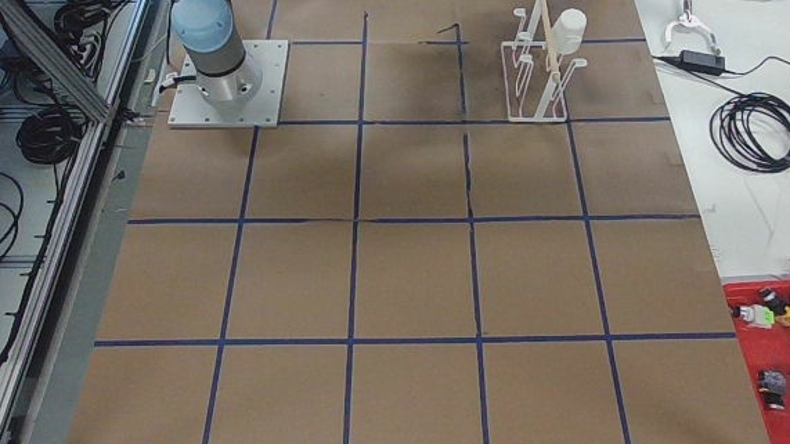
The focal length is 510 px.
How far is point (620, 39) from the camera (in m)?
1.297
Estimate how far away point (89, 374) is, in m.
0.914
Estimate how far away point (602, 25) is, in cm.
131.7
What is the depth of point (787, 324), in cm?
100.7
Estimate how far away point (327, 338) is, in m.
0.950
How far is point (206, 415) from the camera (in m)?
0.887
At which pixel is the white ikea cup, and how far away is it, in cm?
(569, 31), 112.0 cm
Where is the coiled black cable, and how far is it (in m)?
(758, 132), 1.242 m
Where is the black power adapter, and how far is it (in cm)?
(696, 61), 133.4 cm
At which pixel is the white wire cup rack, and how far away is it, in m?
(536, 78), 1.237 m
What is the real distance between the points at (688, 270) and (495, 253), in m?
0.376
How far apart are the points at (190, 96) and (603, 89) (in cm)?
98.3
